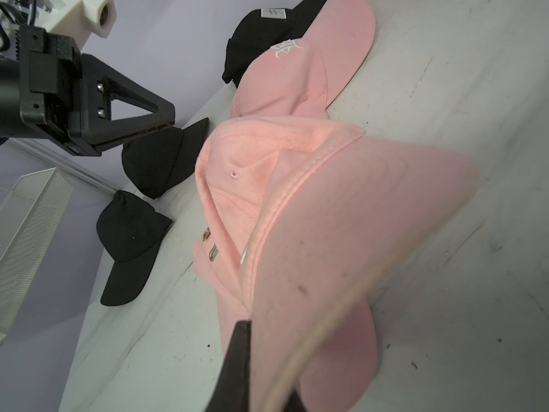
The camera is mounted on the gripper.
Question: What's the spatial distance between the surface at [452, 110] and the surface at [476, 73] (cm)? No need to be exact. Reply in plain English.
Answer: The distance from the surface at [452, 110] to the surface at [476, 73] is 4 cm.

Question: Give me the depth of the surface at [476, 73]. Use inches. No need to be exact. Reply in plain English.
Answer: The estimated depth of the surface at [476, 73] from the camera is 10 in.

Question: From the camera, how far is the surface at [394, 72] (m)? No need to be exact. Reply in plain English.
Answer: The estimated depth of the surface at [394, 72] from the camera is 0.30 m.

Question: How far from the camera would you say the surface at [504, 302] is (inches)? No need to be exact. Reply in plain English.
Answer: The surface at [504, 302] has a depth from the camera of 7 in.

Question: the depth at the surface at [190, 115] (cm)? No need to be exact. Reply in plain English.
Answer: From the viewpoint of this photo, the surface at [190, 115] is 67 cm away.

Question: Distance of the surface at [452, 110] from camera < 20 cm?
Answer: no

